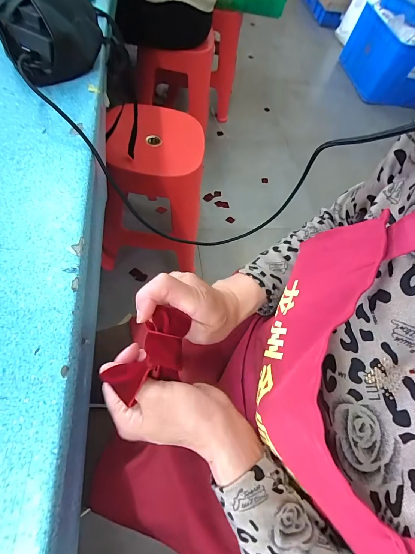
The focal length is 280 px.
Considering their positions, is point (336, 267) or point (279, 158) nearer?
point (336, 267)

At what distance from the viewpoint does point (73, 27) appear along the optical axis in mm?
426

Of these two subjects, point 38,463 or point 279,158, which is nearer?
point 38,463

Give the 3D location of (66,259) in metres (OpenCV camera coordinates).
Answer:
(-0.148, -0.018, 0.296)

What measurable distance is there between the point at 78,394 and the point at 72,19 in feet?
1.764

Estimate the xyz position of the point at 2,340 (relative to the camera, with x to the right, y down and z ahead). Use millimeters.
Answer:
(-183, 56, 251)

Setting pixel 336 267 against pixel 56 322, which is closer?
pixel 336 267

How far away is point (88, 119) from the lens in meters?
0.398

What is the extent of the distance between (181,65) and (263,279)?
1.211 metres

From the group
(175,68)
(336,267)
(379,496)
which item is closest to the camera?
(379,496)

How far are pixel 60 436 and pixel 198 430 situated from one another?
11.3cm

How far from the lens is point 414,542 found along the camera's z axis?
13.6 centimetres

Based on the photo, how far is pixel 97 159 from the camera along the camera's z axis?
0.383 meters

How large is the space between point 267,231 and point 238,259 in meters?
0.230

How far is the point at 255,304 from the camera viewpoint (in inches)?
12.11

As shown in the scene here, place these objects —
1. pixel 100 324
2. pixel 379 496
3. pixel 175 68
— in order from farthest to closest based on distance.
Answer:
1. pixel 175 68
2. pixel 100 324
3. pixel 379 496

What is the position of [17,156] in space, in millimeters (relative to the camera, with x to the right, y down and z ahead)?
(-236, -150, 345)

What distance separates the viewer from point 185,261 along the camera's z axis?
3.641 ft

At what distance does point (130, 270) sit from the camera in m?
1.098

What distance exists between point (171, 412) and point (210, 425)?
0.031 meters

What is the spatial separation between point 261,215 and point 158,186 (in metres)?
0.718

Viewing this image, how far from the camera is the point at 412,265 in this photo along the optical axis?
7.02 inches

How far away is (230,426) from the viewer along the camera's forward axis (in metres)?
0.226
